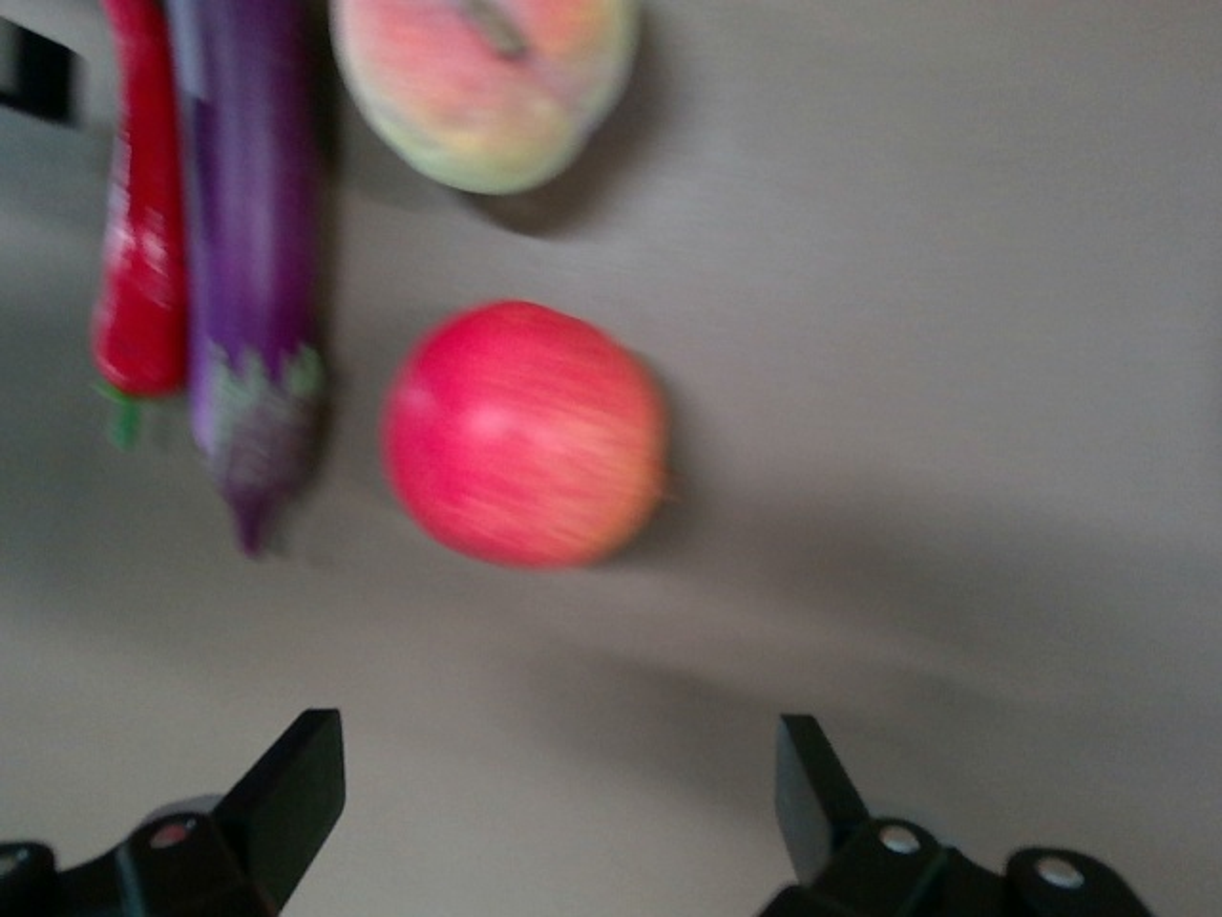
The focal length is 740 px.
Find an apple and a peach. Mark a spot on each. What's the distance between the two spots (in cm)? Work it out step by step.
Apple: pixel (526, 436), depth ≈ 18.7 cm
Peach: pixel (487, 79), depth ≈ 18.2 cm
Difference across the image ≈ 8.9 cm
Depth difference = 18.7 − 18.2 = 0.5 cm
Distance = √(difference across the image² + depth difference²) = √(8.9² + 0.5²) = 8.9 cm
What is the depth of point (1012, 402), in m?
0.234
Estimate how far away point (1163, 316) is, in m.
0.223
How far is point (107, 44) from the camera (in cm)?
26.4
